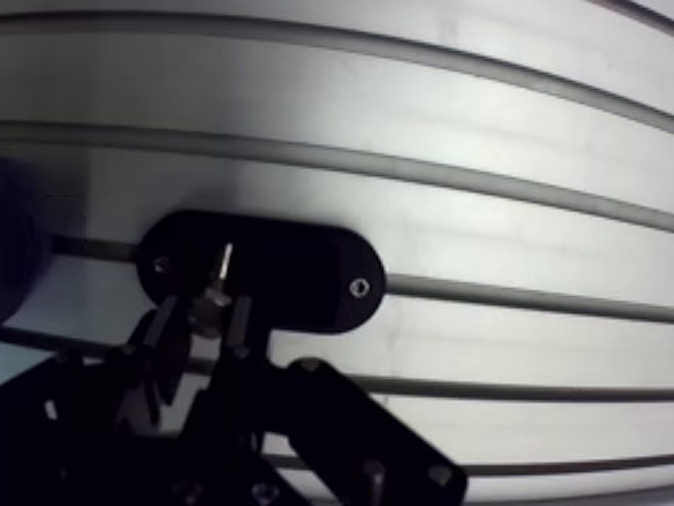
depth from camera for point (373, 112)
0.206 m, roughly.

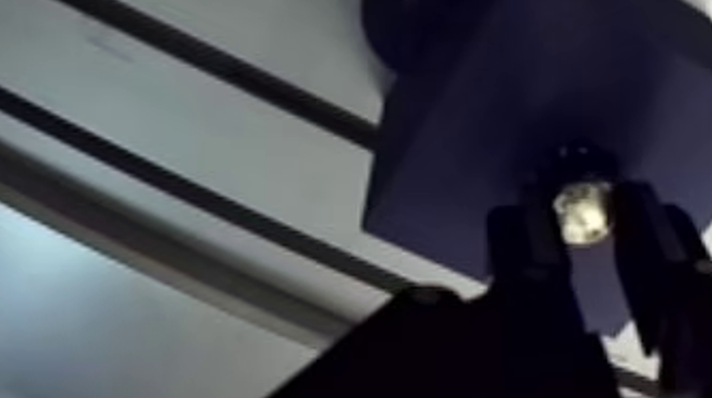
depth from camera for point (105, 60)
0.258 m, roughly.

